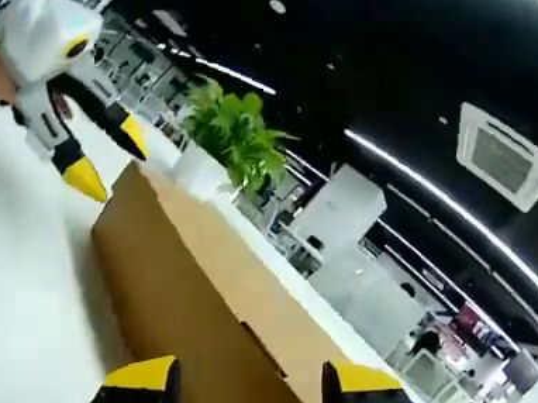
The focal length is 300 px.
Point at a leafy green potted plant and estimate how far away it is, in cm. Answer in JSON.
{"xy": [233, 154], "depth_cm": 73.9}
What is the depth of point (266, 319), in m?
0.190
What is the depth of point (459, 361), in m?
2.372
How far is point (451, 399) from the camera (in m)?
3.328
